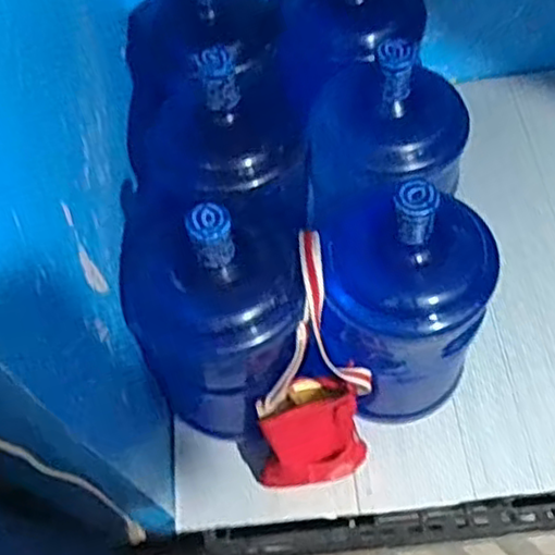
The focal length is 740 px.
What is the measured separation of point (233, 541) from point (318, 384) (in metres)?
0.295

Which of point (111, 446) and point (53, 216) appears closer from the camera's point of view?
point (53, 216)

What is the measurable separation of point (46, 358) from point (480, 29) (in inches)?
46.51

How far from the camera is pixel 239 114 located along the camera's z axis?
1.126 metres

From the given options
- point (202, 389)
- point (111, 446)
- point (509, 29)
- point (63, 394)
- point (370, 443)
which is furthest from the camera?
point (509, 29)

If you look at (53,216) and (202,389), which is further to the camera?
(202,389)

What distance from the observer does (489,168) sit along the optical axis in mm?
1495

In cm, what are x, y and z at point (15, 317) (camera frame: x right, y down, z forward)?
(-22.5, 3.4, 64.4)

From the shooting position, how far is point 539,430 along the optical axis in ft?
4.093

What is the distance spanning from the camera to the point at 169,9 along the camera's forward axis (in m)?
1.321

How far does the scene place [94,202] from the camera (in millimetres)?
963

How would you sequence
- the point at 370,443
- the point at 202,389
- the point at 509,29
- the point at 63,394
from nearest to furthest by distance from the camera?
the point at 63,394 → the point at 202,389 → the point at 370,443 → the point at 509,29

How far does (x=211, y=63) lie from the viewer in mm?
1077

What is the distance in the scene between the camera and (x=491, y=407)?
1259 mm

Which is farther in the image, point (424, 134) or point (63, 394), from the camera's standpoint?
point (424, 134)

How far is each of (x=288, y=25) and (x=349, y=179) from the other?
0.342 meters

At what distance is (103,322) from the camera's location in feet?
3.030

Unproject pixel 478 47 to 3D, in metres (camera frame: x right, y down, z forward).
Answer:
(0.419, -0.480, 1.541)

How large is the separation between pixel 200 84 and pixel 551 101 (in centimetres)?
87.8

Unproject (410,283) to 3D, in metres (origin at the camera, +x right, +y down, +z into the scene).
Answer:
(0.177, 0.008, 0.978)

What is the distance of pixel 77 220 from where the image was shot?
34.20 inches

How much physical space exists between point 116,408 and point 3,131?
0.399 m

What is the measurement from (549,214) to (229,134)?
67.7 cm
